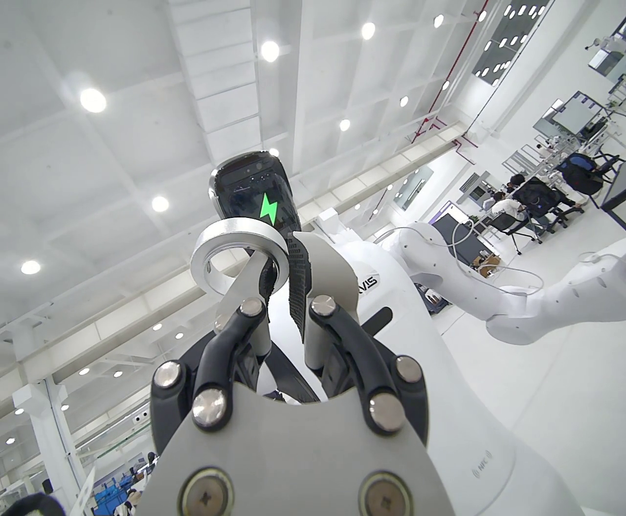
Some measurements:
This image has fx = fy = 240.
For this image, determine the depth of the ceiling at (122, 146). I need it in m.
2.484m
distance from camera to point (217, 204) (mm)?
440mm
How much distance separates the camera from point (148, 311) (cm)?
380.5cm
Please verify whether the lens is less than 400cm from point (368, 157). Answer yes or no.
no
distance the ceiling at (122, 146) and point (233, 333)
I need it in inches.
129.5in
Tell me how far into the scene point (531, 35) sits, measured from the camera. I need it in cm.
319.1cm
